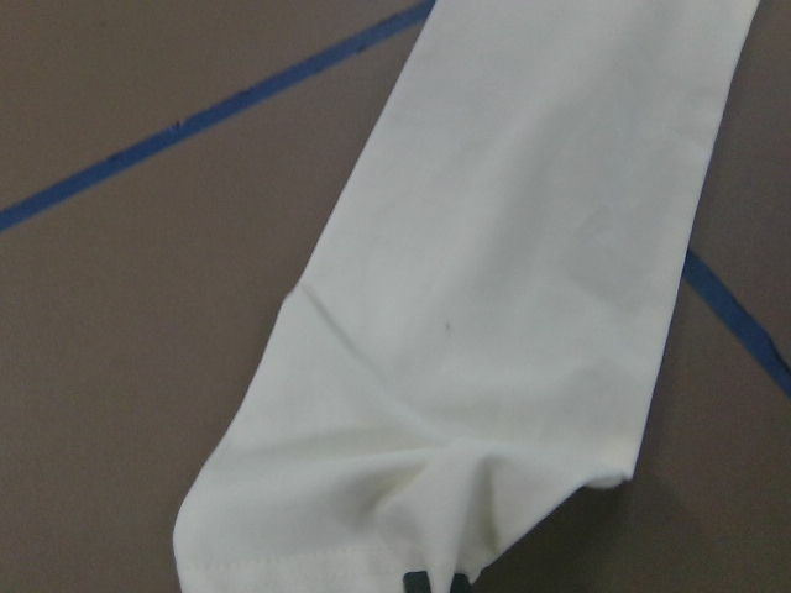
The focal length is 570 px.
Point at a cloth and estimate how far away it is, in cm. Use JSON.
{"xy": [457, 373], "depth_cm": 19.4}
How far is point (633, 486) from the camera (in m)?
0.180
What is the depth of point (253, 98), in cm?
25.2
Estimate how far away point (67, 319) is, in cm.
21.7
